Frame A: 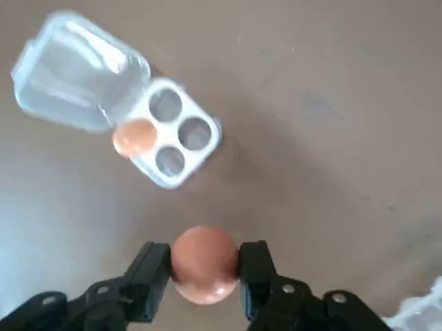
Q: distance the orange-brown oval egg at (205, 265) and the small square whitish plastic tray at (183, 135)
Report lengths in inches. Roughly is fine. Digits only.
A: 9
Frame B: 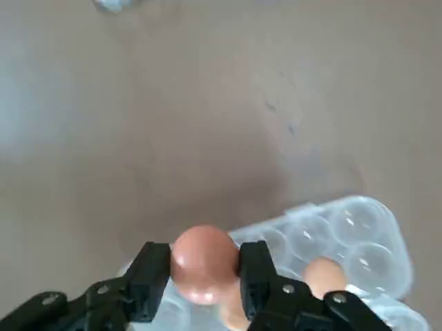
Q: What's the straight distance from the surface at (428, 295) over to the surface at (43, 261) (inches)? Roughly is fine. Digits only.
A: 19
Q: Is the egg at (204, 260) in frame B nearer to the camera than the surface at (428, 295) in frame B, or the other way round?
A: egg at (204, 260) in frame B
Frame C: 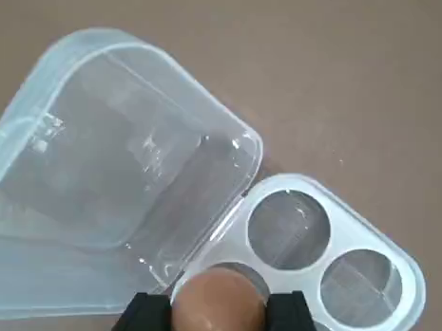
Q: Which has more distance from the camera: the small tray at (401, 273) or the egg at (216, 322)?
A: small tray
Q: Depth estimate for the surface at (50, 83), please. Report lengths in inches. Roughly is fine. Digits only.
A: 4
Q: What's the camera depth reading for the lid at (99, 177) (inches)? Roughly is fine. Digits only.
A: 6
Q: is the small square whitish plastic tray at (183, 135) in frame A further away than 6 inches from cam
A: yes
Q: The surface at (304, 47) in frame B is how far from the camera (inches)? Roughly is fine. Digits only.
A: 11
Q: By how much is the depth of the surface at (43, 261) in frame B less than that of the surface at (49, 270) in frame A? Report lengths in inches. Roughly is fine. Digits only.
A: 3
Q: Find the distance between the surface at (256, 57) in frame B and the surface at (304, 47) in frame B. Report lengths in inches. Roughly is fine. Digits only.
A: 2
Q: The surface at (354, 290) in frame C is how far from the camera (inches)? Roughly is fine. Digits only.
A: 8
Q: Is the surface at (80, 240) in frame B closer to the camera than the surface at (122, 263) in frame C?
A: no
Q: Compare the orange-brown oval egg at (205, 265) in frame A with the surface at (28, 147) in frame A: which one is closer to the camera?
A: orange-brown oval egg at (205, 265) in frame A
